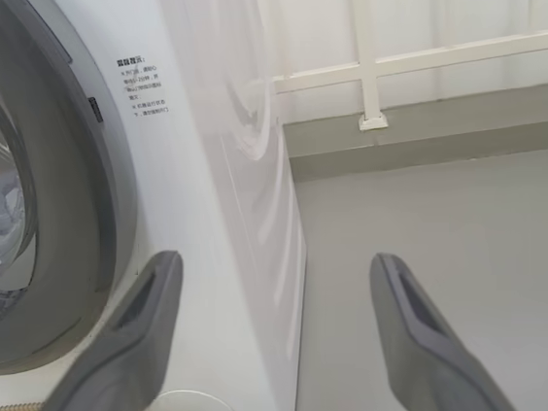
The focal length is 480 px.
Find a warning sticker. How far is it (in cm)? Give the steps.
Location: (139, 79)
Edges: (131, 57), (152, 115)
Size in pixels = sqrt((152 - 131)^2 + (115 - 57)^2) = 62 px
Physical size ≈ 4.7 cm
Distance = focal length * physical size / size in pixels = 480 * 4.7 / 62 = 36.4 cm
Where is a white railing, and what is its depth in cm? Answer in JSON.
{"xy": [459, 51], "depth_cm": 124.8}
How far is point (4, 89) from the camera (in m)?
0.37
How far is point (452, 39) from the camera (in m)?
1.28
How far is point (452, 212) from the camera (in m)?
1.04
